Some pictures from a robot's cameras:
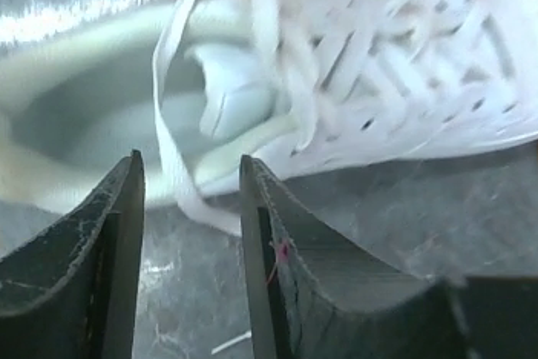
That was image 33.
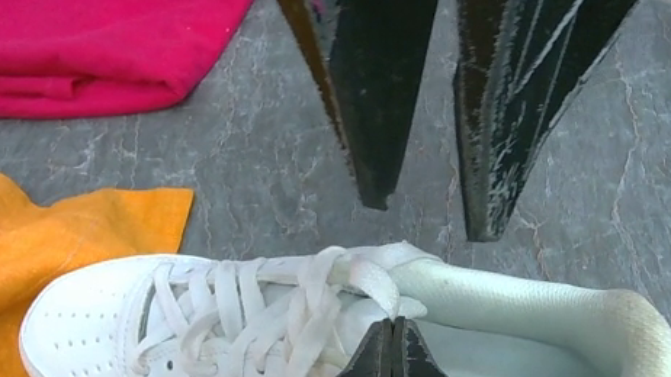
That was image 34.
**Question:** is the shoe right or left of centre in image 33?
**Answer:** right

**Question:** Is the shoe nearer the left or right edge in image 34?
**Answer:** left

